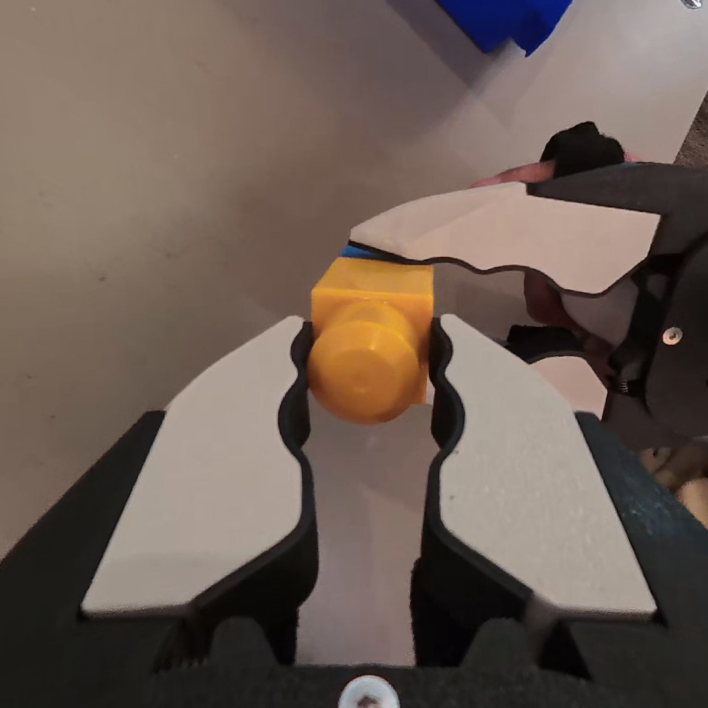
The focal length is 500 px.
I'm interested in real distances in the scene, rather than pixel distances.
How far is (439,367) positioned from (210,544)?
69 mm

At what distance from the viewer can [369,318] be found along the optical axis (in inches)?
4.60

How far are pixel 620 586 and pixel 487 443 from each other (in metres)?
0.03

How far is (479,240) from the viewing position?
0.15 m

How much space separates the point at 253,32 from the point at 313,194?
94 mm

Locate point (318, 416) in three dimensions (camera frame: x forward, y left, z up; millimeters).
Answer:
(279, 18, -35)

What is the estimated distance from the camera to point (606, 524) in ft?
0.23

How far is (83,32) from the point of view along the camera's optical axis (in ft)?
0.84

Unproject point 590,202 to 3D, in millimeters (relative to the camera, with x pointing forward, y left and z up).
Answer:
(144, -70, 44)

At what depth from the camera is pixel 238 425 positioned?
0.09 meters

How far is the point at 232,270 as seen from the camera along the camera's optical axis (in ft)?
0.89

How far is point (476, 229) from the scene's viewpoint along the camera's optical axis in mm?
150

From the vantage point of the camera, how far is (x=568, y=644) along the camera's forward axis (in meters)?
0.06

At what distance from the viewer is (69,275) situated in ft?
0.80

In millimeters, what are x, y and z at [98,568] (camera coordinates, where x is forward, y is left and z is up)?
(67, 33, -28)
